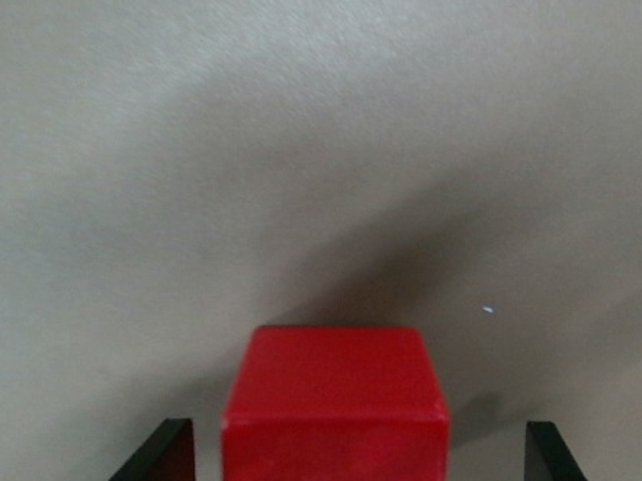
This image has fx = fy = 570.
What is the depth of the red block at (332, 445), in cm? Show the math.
Actual span ~ 5.0 cm
Edge pixels: (222, 445), (446, 445)
Span in pixels = 446 - 222 = 224 px
Distance from the camera = focal length * actual span / span in pixels = 570 * 5.0 / 224 = 12.7 cm
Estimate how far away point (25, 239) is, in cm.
16.1
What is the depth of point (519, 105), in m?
0.168
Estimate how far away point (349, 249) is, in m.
0.171
